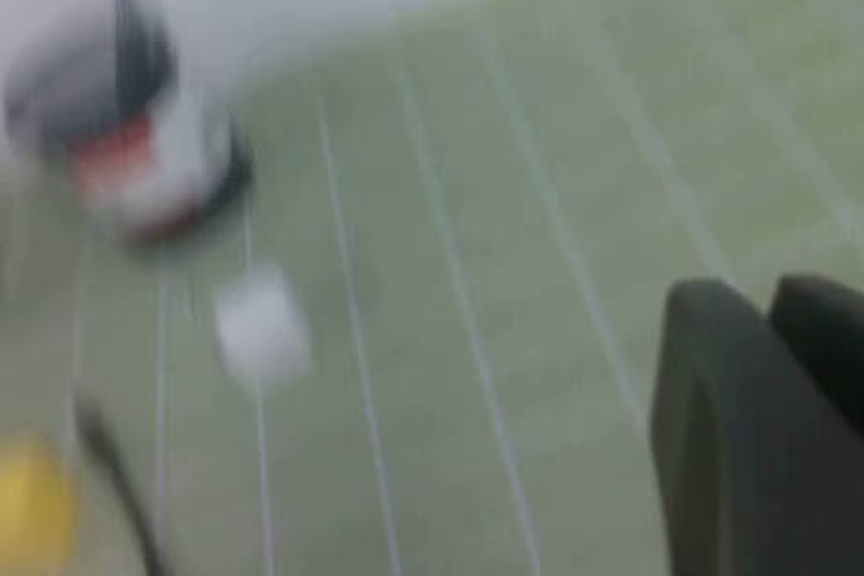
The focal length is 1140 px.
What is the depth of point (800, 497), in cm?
7.5
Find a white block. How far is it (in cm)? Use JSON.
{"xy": [258, 317], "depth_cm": 48.0}
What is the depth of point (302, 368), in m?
0.47
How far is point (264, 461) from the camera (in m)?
0.45
